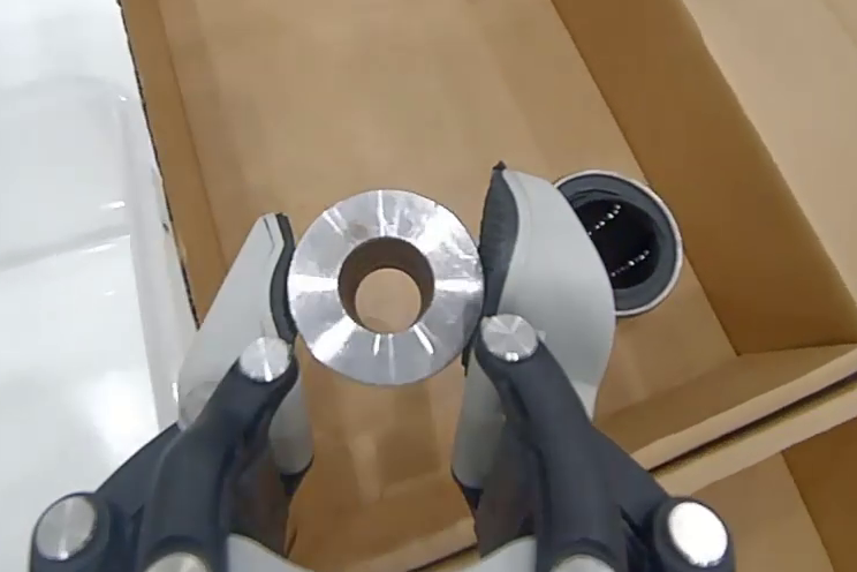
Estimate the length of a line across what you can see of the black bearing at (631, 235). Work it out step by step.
True span ≈ 4.9 cm
Edge pixels: (600, 170), (662, 301)
Span in the image = √((662 − 600)² + (301 − 170)²) = 145 px
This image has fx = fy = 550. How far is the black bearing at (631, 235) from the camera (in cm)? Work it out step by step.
Distance from the camera = focal length × true span / span in the image = 550 × 4.9 / 145 = 18.6 cm
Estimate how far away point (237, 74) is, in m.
0.274
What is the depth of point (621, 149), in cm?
27.4
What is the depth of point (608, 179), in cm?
19.2
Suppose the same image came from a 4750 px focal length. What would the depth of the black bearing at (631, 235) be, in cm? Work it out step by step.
Distance from the camera = focal length × true span / span in the image = 4750 × 4.9 / 145 = 160.5 cm
